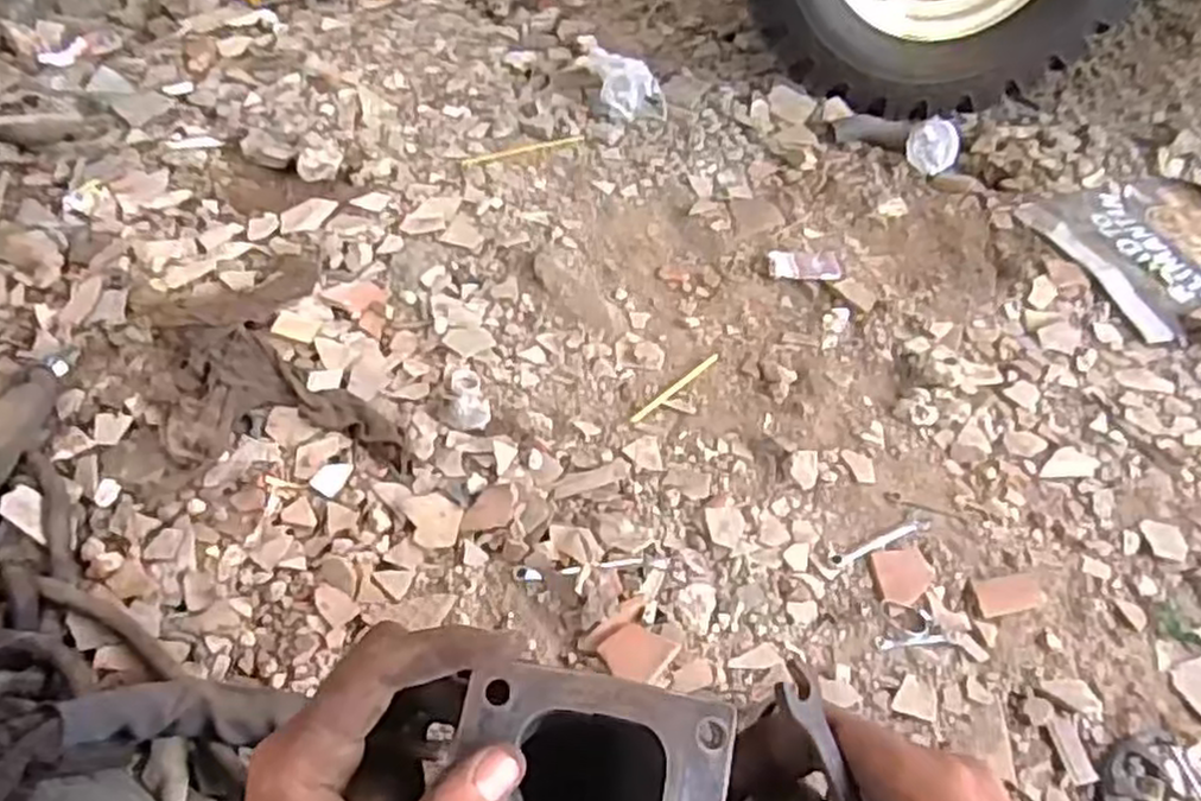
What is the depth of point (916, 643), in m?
1.055
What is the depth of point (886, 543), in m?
1.125
